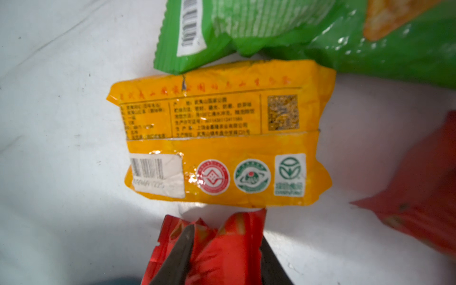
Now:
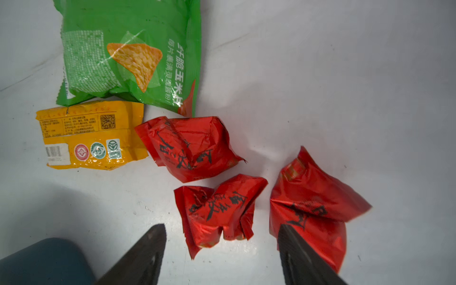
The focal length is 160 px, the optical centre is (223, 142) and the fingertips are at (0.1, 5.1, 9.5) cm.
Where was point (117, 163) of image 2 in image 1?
[290, 204]
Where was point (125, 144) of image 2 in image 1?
[313, 166]
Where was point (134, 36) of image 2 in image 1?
out of view
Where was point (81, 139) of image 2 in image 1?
[213, 150]
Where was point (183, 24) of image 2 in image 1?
out of view
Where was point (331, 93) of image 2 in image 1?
out of view
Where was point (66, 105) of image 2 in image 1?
[175, 70]
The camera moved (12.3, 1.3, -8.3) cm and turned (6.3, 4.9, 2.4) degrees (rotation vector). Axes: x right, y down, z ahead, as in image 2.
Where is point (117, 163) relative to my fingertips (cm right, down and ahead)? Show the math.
In image 1: (290, 204)
Lens distortion: small
With the camera's turn undone = (290, 204) rotated by (-6.3, -4.9, -2.4) degrees = (280, 220)
Shift in x = 280 - 117 = 163 px
Pixels from centre = 280 - 223 = 57 px
Depth = (focal length * move right - pixels from centre * move ahead) / shift = (160 * 12.3 - 57 * (-8.3)) / 163 = (1968 - (-473.1)) / 163 = 2441.1 / 163 = 15.0 cm
Right of the camera: about -10.0 cm
Down from the camera: about 1.8 cm
Offset = (right, down, depth) - fingertips = (-10.0, 1.8, 15.0) - (0.1, 5.1, 9.5) = (-10.1, -3.3, 5.5) cm
If I closed now, would that point be between the fingertips? no
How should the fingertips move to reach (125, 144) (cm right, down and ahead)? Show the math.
In image 1: (313, 166)
Lens distortion: small
With the camera's turn undone = (313, 166) rotated by (-6.3, -4.9, -2.4) degrees = (299, 179)
Shift in x = 299 - 125 = 174 px
Pixels from centre = 299 - 223 = 76 px
Depth = (focal length * move right - pixels from centre * move ahead) / shift = (160 * 12.3 - 76 * (-8.3)) / 174 = (1968 - (-630.8)) / 174 = 2598.8 / 174 = 14.9 cm
Right of the camera = (x - centre x) * depth / focal length = (125 - 223) * 14.9 / 160 = -9.1 cm
Down from the camera = (y - centre y) * depth / focal length = (144 - 142) * 14.9 / 160 = 0.2 cm
Offset = (right, down, depth) - fingertips = (-9.1, 0.2, 14.9) - (0.1, 5.1, 9.5) = (-9.2, -4.9, 5.4) cm
If I closed now, would that point be between the fingertips? no
